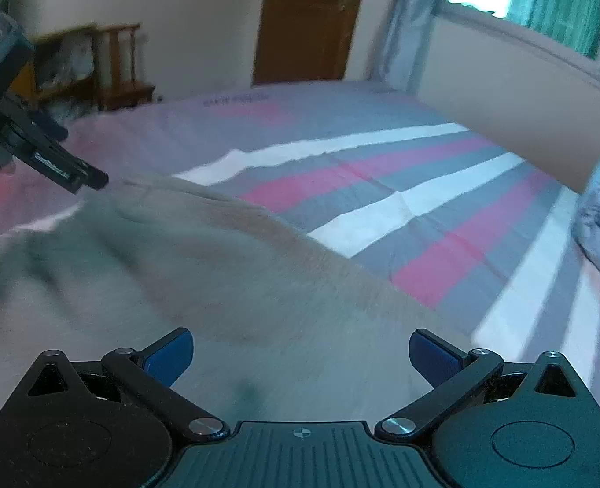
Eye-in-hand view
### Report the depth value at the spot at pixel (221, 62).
around 201.8 centimetres

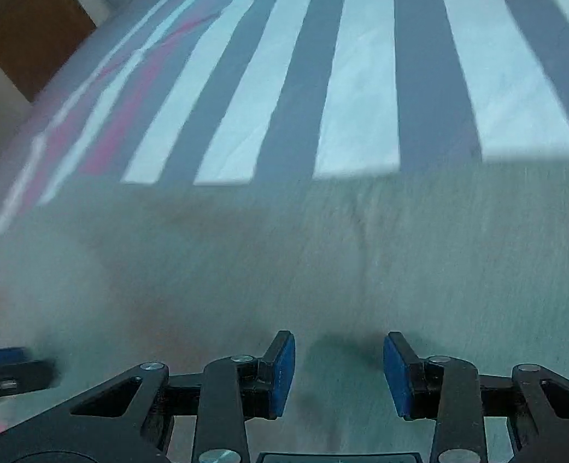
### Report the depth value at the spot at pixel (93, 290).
around 28.6 centimetres

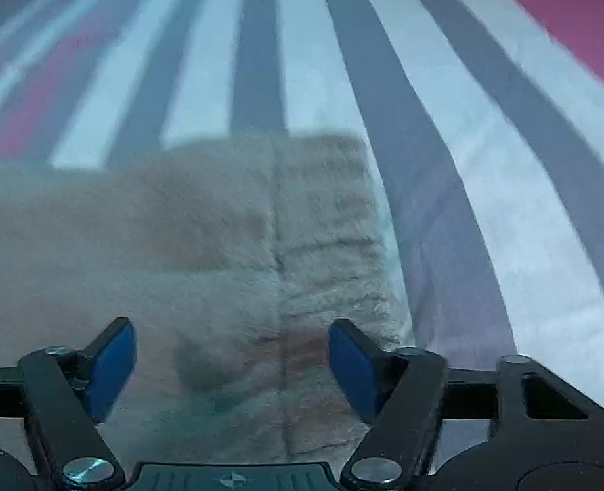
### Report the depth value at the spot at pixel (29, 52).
around 60.1 centimetres

